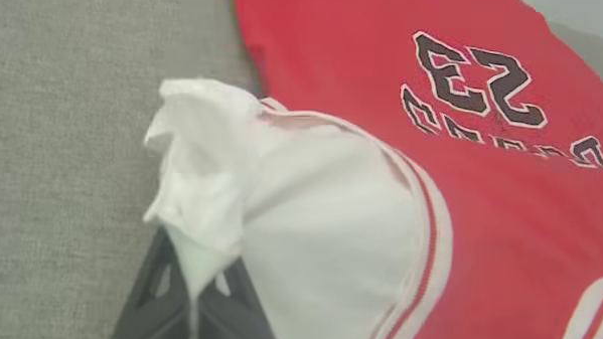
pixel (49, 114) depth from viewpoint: 8.6 in.
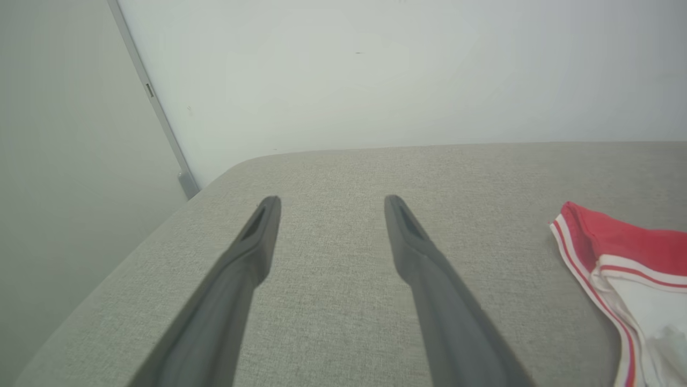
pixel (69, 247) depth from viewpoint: 21.9 in.
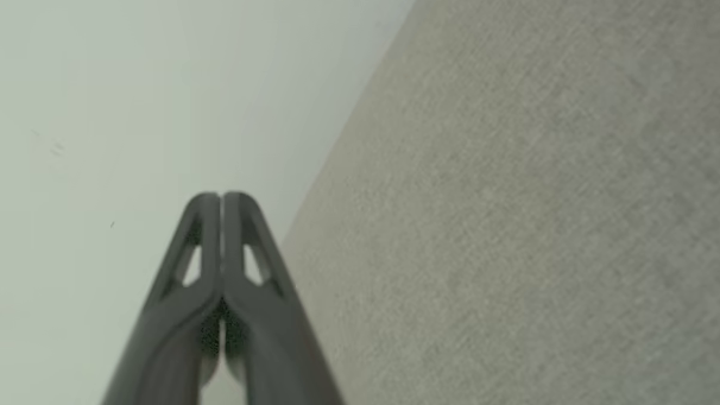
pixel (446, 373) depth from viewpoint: 10.3 in.
